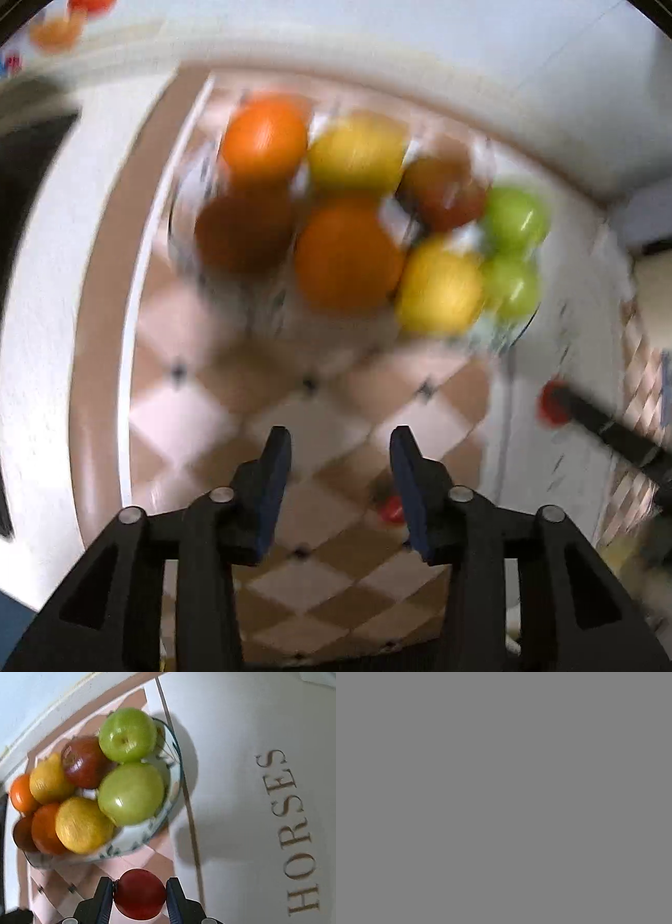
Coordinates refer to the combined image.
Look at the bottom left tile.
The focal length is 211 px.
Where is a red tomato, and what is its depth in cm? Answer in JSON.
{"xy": [138, 893], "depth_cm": 11.1}
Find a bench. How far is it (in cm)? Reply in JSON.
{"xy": [258, 788], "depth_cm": 15.7}
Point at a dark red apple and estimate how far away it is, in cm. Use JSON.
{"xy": [84, 762], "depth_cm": 19.7}
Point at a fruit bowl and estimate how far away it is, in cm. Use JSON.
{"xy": [167, 802], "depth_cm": 17.6}
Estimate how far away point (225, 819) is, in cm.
17.0
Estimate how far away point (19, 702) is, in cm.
28.4
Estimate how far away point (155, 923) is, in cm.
19.0
